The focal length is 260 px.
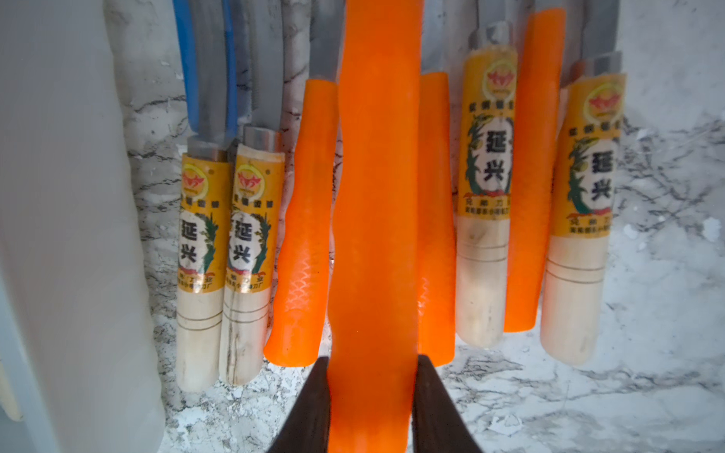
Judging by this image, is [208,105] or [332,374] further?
[208,105]

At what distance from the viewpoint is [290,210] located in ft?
0.426

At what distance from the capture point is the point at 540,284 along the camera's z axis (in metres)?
0.138

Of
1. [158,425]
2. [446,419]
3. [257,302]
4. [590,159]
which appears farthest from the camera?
[158,425]

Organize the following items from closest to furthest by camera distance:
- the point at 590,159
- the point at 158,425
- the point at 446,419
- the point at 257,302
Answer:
the point at 446,419, the point at 590,159, the point at 257,302, the point at 158,425

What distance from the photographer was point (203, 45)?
0.361 feet

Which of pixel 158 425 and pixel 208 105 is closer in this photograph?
pixel 208 105

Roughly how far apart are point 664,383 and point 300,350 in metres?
0.250

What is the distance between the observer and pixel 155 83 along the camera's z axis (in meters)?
0.123

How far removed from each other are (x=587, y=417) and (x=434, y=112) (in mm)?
235

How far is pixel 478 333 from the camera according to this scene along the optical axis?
0.423 ft

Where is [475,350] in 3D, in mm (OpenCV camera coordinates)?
(74, 76, 171)

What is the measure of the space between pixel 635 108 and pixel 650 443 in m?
0.239

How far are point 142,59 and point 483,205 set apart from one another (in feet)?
0.548

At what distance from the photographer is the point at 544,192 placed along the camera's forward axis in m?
0.123

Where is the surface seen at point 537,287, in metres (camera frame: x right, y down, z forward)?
(0.093, 0.030, 0.138)

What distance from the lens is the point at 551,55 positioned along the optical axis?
4.28 inches

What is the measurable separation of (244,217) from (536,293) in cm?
15.4

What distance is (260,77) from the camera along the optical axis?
0.114 metres

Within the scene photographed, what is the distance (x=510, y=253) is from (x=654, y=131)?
0.297 ft

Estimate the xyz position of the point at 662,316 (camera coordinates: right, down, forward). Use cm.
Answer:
(18.9, 5.3, 16.1)

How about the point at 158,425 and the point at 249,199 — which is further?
the point at 158,425

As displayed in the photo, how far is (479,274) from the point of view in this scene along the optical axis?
0.122 metres
